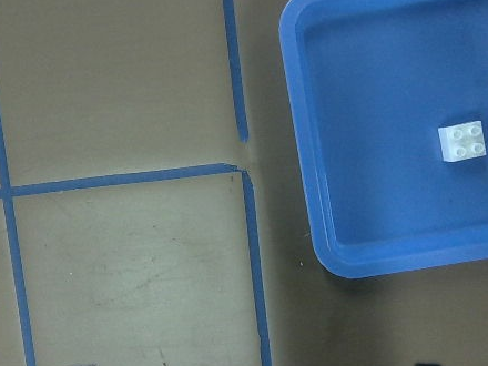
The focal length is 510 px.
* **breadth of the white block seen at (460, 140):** 4 centimetres
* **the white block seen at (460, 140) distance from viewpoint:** 47 centimetres
